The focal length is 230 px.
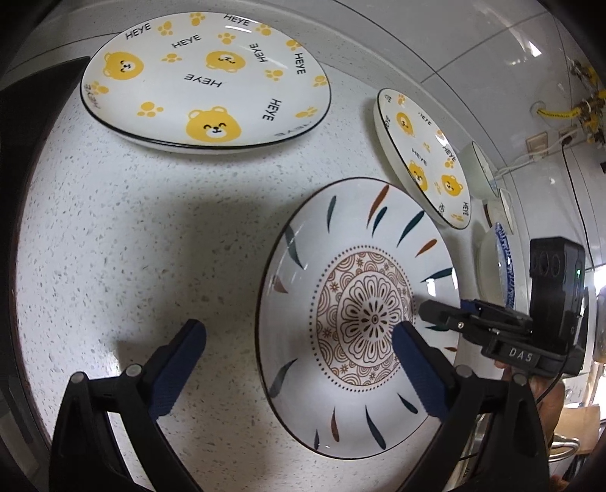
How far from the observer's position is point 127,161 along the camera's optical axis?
0.108 m

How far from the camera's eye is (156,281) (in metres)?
0.109

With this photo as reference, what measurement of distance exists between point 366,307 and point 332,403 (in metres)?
0.073

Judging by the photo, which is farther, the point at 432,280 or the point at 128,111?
the point at 432,280

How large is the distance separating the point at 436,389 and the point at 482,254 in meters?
0.335

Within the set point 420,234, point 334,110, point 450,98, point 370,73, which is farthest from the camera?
point 450,98

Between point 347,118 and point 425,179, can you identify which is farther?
point 425,179

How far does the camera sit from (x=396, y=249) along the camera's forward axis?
182 mm

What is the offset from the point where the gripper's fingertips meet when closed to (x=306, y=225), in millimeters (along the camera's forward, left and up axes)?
(1, -4, 52)

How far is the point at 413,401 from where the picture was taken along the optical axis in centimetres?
15.1

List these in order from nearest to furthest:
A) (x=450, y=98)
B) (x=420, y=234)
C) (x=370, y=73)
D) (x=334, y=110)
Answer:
(x=420, y=234) < (x=334, y=110) < (x=370, y=73) < (x=450, y=98)

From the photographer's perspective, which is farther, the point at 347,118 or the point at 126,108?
the point at 347,118

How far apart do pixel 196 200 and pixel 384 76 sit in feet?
1.025

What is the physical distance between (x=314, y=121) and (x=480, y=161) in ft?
1.368

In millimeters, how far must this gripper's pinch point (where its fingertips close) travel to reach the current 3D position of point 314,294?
20

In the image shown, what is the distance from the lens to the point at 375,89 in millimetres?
273

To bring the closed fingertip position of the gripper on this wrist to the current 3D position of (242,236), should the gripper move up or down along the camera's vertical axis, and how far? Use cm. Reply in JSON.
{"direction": "up", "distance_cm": 4.6}

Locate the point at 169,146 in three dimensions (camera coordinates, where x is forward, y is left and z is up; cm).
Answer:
(9.6, 6.6, 5.5)

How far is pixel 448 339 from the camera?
17.8 cm

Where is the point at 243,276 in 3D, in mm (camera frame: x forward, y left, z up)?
(134, 33, -12)

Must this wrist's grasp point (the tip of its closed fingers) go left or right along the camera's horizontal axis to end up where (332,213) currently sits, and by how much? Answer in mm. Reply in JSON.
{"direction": "right", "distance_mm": 21}

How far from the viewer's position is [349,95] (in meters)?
0.233

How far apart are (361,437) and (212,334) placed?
0.123m

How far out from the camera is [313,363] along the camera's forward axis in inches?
5.35

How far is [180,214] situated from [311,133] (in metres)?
0.130

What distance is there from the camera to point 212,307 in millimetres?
122

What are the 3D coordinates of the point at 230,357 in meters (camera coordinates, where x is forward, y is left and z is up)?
(0.120, 0.039, -0.058)
